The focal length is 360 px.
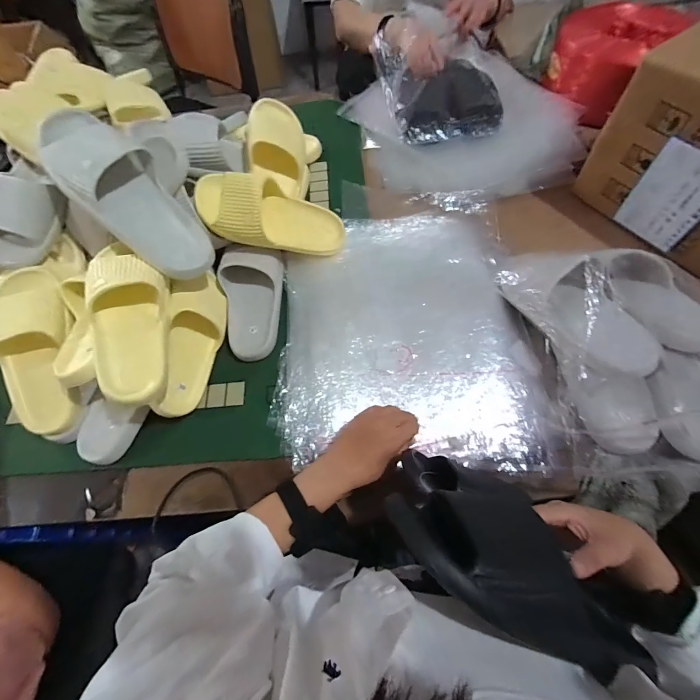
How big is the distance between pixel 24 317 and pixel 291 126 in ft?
1.714

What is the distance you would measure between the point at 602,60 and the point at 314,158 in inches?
23.56

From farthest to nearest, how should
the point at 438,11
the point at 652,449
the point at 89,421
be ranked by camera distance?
the point at 438,11 → the point at 89,421 → the point at 652,449

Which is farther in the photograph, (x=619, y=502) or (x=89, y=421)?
(x=89, y=421)

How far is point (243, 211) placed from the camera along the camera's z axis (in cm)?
55.8

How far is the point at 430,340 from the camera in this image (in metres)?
0.561

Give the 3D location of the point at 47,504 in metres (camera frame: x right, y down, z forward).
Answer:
(-0.441, 0.226, 0.520)

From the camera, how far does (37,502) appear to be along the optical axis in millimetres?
522

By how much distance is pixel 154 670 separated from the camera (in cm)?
22.2

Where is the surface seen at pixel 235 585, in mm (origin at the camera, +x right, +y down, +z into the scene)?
(-104, 215, 324)

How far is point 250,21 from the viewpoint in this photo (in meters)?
1.718

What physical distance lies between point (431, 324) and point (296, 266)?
0.832 feet

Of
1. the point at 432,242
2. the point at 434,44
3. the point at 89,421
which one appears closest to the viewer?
the point at 89,421

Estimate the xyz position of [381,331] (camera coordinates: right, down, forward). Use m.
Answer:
(0.049, -0.029, 0.566)

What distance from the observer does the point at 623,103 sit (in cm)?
53.6

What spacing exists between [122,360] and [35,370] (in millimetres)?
176

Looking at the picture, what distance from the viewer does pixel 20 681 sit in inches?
15.95

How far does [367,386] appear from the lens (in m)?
0.525

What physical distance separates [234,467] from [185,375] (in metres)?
0.161

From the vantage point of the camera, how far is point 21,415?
1.712ft

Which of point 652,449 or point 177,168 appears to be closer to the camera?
point 652,449

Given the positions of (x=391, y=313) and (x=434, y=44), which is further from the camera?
(x=434, y=44)

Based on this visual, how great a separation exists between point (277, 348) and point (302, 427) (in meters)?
0.140
